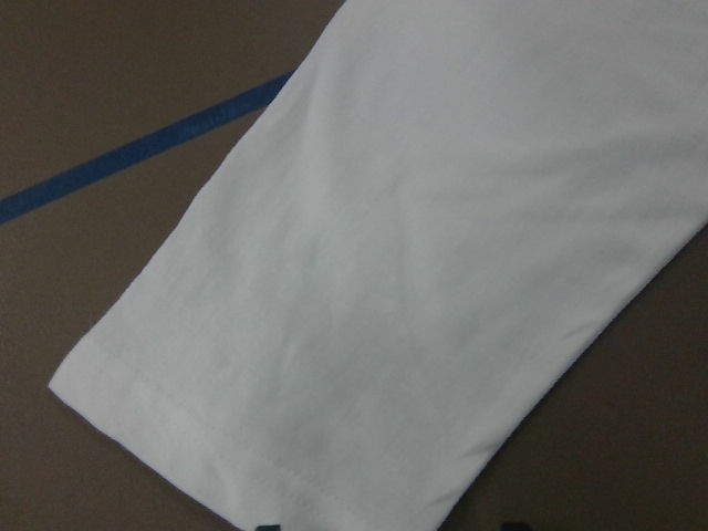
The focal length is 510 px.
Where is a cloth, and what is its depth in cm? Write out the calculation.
Pixel: (470, 176)
Opposite edges: (266, 109), (579, 354)
Apparent span = √((579 - 266)² + (354 - 109)²) = 397 px
Real span ≈ 14.3 cm
Depth = focal length · real span / apparent span = 510 · 14.3 / 397 = 18.4 cm
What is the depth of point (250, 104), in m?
0.201
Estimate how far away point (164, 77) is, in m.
0.206
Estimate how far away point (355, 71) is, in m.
0.201
